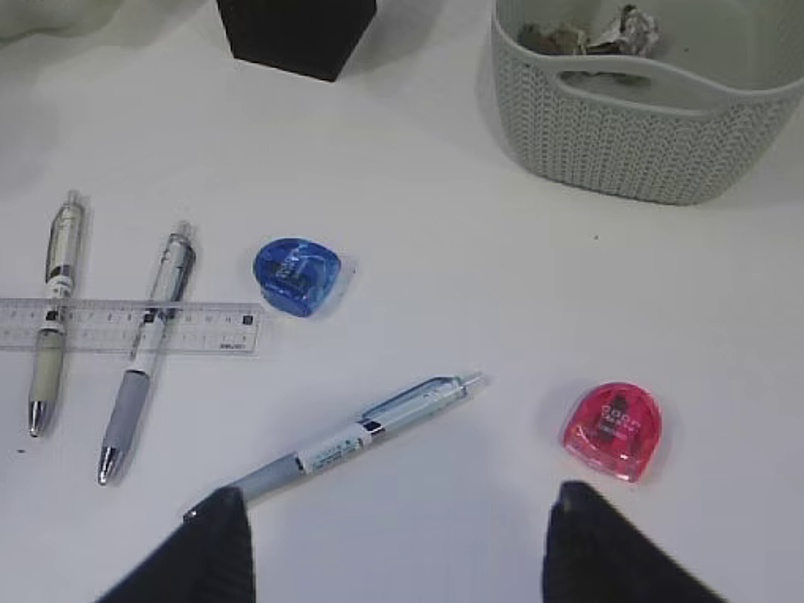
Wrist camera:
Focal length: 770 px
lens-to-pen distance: 35 cm
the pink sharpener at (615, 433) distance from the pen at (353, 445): 12 cm
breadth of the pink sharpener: 4 cm
